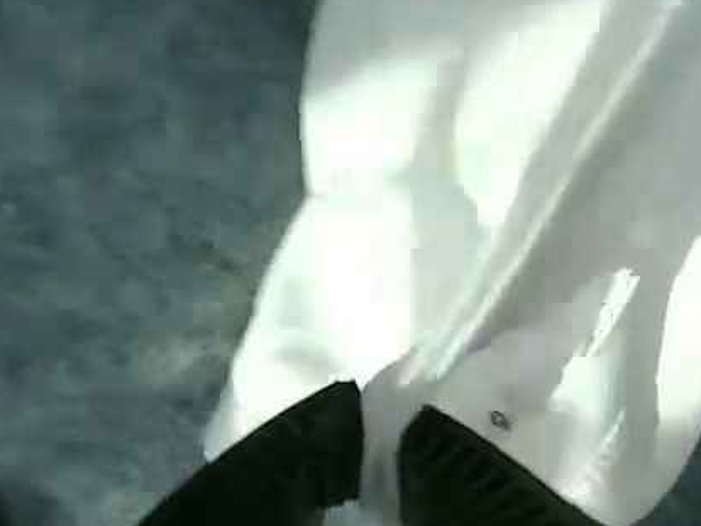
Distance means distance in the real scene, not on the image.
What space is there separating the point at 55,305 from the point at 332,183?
0.089 meters

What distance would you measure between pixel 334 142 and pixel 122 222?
0.063m

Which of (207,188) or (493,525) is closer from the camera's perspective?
(493,525)

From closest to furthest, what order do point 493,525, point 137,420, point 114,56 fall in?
point 493,525 → point 114,56 → point 137,420

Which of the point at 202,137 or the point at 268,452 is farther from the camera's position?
the point at 202,137

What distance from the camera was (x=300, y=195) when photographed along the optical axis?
19.7 cm

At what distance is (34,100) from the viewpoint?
19.7 centimetres

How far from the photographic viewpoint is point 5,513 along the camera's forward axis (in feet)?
0.780

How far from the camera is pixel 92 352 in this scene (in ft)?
0.716

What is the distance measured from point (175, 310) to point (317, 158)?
0.197 feet

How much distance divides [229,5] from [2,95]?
0.204 ft

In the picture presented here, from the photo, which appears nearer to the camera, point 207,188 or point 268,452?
point 268,452

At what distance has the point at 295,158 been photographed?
0.194 metres

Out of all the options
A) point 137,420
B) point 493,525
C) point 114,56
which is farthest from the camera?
point 137,420

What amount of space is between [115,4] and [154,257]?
63 mm

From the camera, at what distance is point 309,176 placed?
7.52 inches

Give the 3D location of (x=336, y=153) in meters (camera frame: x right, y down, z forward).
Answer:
(-0.003, -0.026, 0.181)

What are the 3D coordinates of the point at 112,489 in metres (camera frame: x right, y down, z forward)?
(-0.070, 0.067, 0.231)

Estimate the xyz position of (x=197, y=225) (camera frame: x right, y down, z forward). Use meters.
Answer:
(-0.040, -0.010, 0.203)

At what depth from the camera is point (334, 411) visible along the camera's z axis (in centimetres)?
12.5

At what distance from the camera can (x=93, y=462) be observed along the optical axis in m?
0.229

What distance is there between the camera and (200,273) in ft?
0.680

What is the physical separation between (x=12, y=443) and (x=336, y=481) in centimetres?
14.6
